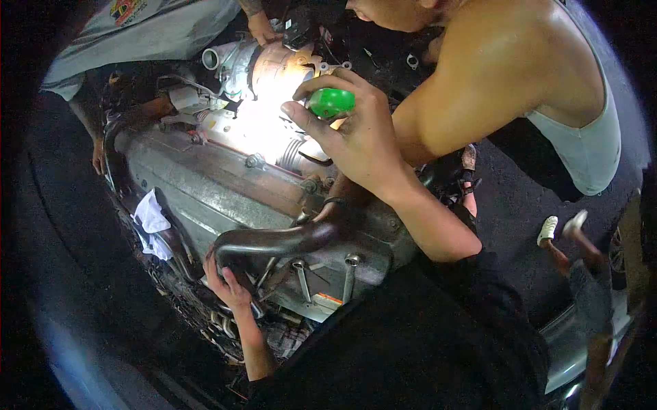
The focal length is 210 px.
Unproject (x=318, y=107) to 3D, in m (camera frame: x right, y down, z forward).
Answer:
(-0.015, -0.095, 0.169)

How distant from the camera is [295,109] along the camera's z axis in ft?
0.58

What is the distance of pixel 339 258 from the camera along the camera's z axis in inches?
14.45

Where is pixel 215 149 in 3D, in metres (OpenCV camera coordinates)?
(-0.283, -0.155, 0.419)

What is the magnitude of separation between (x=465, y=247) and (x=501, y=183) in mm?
1046

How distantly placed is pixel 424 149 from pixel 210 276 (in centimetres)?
44.8

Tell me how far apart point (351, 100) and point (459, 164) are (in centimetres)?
106.6

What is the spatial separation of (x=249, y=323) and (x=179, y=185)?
334 millimetres

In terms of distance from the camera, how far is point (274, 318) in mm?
1109

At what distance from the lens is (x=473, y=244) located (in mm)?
269

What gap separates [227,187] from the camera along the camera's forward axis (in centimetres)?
36.6

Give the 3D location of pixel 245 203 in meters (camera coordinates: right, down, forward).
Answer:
(-0.167, -0.023, 0.363)

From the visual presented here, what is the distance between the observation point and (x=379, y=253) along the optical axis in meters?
0.39

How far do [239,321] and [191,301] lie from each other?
981 millimetres

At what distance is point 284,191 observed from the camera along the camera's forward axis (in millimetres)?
405

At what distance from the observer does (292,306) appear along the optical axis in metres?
0.50

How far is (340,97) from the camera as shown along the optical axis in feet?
0.45

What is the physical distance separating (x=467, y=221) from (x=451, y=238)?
46.3cm
